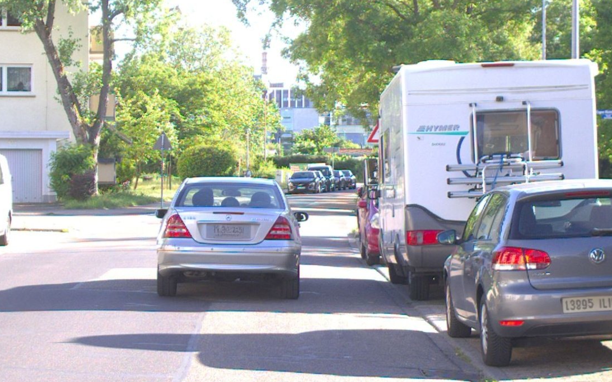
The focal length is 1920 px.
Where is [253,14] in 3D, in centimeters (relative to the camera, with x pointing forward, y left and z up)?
(7187, 196, 656)

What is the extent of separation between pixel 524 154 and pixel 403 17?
4877 centimetres

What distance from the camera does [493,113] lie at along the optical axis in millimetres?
21684

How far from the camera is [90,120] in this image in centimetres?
7826

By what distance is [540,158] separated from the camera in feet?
71.7

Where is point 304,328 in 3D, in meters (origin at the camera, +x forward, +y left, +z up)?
(18.79, 0.01, -1.34)

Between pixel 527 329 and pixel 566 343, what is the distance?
1.14ft

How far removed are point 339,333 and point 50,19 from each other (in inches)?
2266

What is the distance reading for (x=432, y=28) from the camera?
69.9 m

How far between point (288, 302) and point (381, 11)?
162ft

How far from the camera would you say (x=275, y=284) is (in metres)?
22.2

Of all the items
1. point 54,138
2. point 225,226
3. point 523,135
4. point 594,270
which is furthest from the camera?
point 54,138

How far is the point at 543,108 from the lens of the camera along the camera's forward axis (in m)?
21.8

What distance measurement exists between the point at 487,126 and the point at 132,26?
57.8m

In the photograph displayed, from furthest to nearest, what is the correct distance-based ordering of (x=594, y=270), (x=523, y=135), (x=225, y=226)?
(x=523, y=135) → (x=225, y=226) → (x=594, y=270)

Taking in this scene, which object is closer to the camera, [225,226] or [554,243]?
[554,243]

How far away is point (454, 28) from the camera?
69.3m

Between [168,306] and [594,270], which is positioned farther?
[168,306]

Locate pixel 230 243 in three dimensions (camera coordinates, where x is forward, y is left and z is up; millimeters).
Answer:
(21358, 834, -579)

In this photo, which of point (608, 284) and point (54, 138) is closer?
point (608, 284)

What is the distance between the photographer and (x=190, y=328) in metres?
18.5

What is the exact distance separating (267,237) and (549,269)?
6.47 m

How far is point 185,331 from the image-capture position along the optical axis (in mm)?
18159
